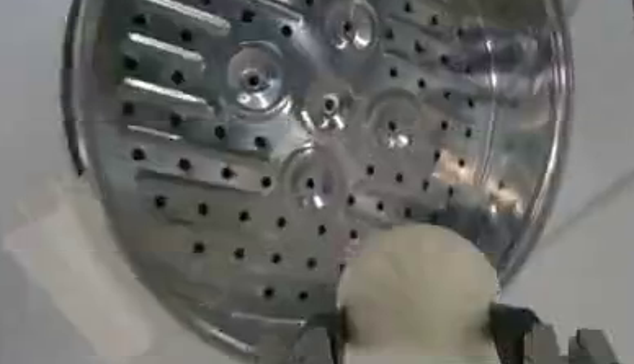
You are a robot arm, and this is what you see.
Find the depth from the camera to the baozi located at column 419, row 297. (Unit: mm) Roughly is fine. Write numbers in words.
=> One hundred ninety-four millimetres
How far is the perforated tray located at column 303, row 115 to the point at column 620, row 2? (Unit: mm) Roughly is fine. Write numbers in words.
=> Five hundred sixty millimetres
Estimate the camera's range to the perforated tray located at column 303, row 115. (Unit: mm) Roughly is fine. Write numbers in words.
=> Three hundred thirty-five millimetres
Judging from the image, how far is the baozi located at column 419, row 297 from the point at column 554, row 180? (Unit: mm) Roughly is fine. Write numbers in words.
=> One hundred ninety-two millimetres
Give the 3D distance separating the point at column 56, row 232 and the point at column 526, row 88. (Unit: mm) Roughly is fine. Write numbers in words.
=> Two hundred ninety-eight millimetres
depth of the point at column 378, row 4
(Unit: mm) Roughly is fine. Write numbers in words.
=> Three hundred forty-nine millimetres
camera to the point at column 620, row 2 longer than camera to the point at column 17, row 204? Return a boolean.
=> True
